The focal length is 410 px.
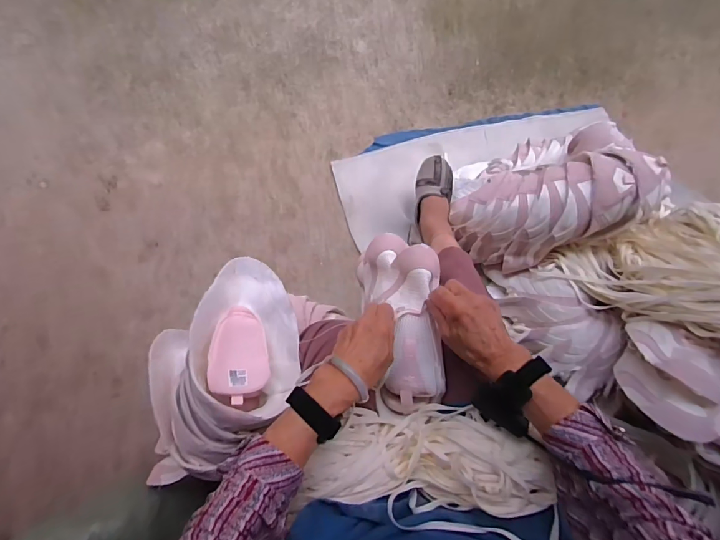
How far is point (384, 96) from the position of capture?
117.9 centimetres

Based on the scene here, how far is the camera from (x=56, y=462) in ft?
2.945

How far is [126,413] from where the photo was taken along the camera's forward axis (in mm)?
932

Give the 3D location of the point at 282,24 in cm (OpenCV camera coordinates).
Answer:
(-24.9, -79.0, 130.2)

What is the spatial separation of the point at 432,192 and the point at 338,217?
255mm

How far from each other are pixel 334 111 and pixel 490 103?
44.7 centimetres

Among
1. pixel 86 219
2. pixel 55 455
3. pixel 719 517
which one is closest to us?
pixel 719 517

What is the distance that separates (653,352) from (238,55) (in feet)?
4.351

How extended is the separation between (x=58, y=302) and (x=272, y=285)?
0.724m

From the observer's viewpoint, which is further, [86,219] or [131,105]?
[131,105]

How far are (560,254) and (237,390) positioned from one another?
67.9 centimetres

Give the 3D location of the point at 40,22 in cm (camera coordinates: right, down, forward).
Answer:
(-107.7, -83.6, 137.0)

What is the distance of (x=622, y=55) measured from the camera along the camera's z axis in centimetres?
120.1

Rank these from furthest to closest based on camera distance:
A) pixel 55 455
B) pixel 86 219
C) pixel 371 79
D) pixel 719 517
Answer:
pixel 371 79, pixel 86 219, pixel 55 455, pixel 719 517

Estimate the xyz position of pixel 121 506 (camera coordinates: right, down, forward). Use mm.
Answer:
(-400, 398, 686)

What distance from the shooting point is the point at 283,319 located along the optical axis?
2.053 feet

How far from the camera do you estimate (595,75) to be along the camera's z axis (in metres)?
1.184

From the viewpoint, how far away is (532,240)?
2.628 ft

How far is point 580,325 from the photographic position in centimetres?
77.8

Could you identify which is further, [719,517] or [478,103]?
[478,103]

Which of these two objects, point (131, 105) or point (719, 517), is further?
point (131, 105)

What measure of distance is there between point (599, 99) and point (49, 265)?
1.554 m

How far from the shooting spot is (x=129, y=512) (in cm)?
69.0
